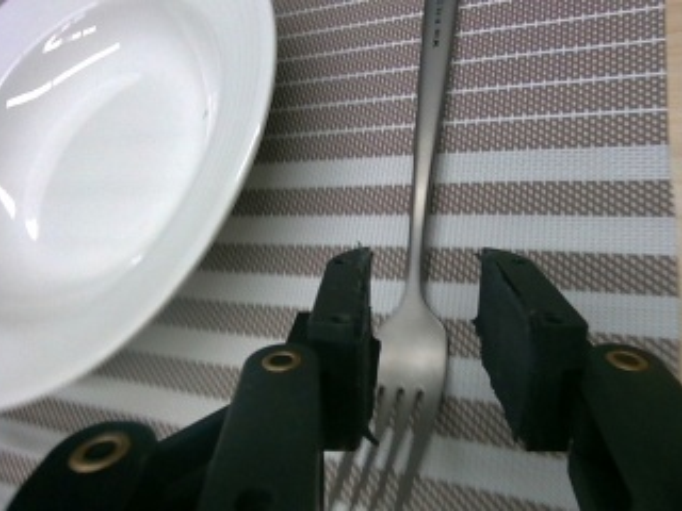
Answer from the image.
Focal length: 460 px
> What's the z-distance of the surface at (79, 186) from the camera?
That's 0.22 m.
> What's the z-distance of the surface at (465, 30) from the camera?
That's 0.17 m.
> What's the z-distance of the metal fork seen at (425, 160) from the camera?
That's 0.16 m.
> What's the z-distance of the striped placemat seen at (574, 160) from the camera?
That's 0.14 m.
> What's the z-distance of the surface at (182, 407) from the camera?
That's 0.17 m.
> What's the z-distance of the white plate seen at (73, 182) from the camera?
That's 0.23 m.
